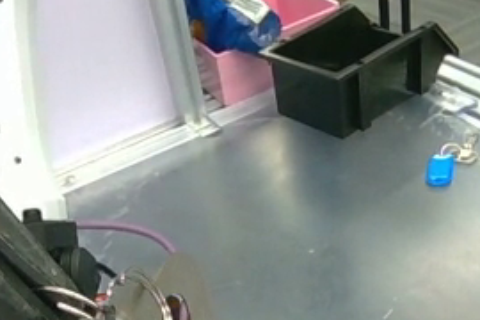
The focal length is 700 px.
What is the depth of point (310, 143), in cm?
74.8
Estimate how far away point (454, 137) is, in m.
0.694
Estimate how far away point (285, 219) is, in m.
0.658
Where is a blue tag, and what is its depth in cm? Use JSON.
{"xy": [443, 166], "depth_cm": 64.7}
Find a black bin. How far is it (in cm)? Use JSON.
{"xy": [328, 89], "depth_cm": 70.4}
